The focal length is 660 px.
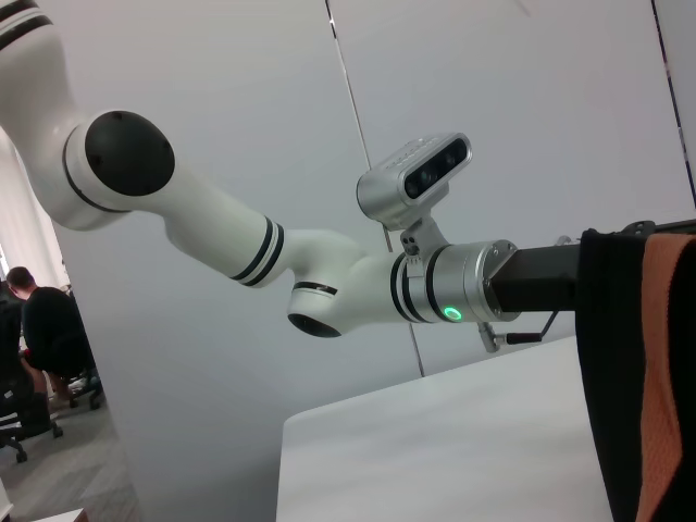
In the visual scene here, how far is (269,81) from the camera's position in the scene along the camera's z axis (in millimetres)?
796

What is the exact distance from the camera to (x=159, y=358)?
81.8 centimetres

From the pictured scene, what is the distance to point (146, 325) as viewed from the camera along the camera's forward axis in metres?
0.81

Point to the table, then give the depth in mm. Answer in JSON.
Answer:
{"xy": [435, 446], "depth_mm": 621}

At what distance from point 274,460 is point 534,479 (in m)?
0.42

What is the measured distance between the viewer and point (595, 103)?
85.0cm

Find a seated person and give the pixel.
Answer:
(44, 327)

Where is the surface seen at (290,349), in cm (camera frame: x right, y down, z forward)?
(-8.2, 11.1, 83.6)

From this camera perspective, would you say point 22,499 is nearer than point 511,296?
No

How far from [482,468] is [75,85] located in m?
0.61

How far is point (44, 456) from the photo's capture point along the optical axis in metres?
3.23

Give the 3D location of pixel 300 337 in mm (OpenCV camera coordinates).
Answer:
(-70, 96, 836)

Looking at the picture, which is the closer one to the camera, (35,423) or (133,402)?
(133,402)

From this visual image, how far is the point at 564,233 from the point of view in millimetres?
864

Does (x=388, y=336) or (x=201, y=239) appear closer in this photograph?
(x=201, y=239)

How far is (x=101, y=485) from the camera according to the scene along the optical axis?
2604mm

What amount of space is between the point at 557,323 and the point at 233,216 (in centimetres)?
53.0

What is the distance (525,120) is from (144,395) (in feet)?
1.94

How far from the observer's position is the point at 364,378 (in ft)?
2.80
